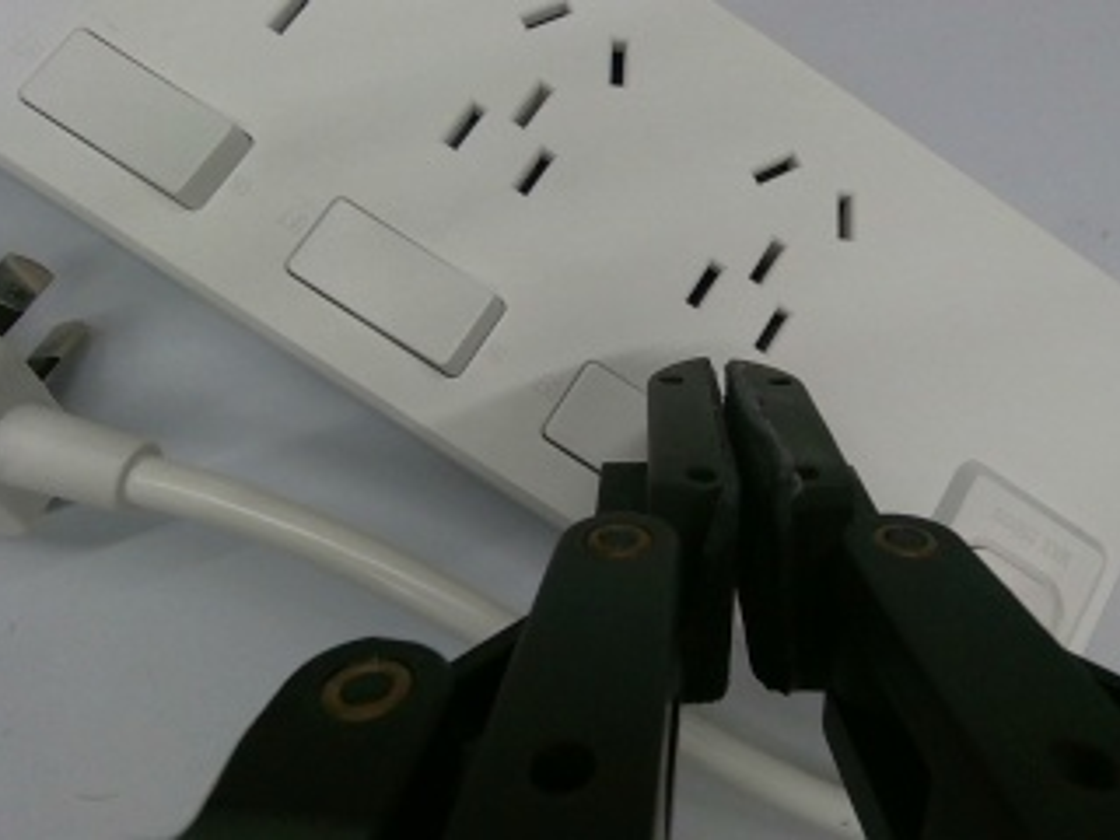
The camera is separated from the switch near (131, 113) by 11 cm.
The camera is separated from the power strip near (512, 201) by 12 cm.
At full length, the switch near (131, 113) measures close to 3 cm.
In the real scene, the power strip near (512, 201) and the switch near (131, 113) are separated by 6 cm, point to point.
